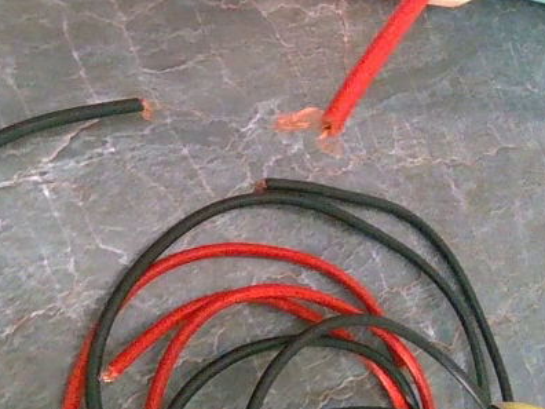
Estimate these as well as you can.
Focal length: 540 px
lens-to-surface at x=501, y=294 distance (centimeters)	19.0
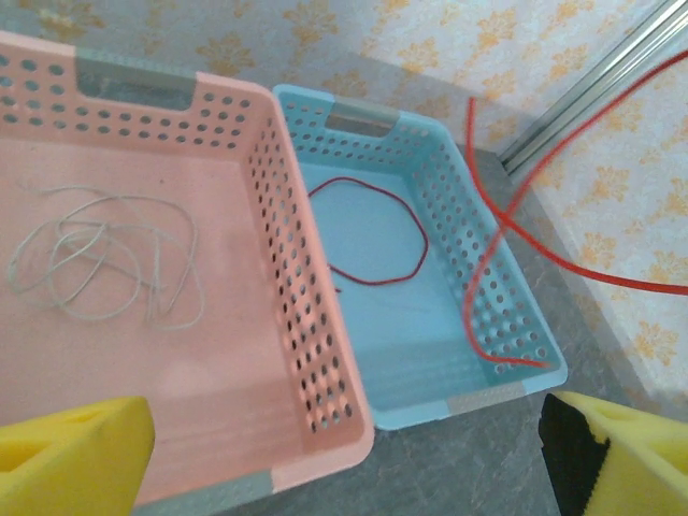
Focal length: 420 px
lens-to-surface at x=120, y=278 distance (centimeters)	29.9
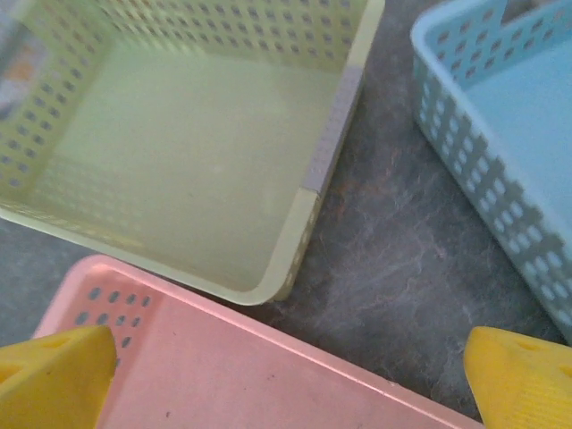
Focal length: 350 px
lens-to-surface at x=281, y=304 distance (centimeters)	24.6
